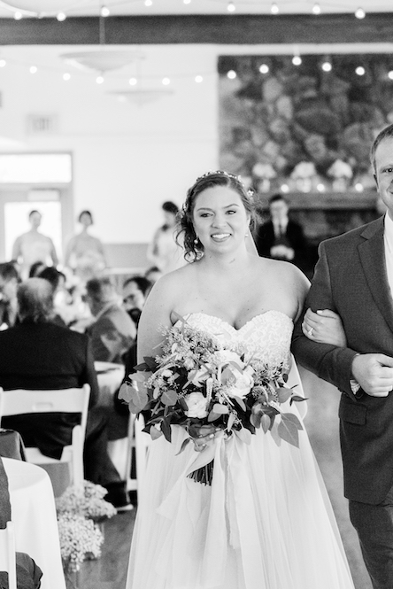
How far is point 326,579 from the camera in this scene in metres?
3.78

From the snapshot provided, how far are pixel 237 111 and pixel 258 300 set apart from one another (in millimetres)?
16168

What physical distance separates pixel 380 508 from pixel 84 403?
10.2 feet

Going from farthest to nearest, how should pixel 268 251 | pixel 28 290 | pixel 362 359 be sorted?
pixel 268 251
pixel 28 290
pixel 362 359

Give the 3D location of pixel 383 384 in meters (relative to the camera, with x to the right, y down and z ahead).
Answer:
(0.49, 0.24, 3.33)

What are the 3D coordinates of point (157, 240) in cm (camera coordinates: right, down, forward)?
(-48, -67, 1627)

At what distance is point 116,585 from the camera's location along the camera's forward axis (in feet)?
19.4

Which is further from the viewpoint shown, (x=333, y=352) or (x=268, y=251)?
(x=268, y=251)

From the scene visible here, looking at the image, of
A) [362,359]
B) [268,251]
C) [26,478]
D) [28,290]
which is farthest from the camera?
[268,251]

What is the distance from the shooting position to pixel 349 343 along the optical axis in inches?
141

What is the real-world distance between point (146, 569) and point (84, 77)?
657 inches

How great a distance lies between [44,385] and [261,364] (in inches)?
124

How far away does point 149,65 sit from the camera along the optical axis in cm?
1970

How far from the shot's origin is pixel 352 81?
1955 cm

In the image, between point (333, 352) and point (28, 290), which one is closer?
point (333, 352)

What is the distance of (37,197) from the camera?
20286mm

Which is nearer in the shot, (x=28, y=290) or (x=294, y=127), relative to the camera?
(x=28, y=290)

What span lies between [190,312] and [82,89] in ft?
54.1

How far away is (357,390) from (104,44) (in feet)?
42.5

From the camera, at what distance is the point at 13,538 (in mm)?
3416

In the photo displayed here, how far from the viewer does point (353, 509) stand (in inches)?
141

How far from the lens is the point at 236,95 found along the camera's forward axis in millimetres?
19783

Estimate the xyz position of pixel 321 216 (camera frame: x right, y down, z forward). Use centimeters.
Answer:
(196, -122, 2016)
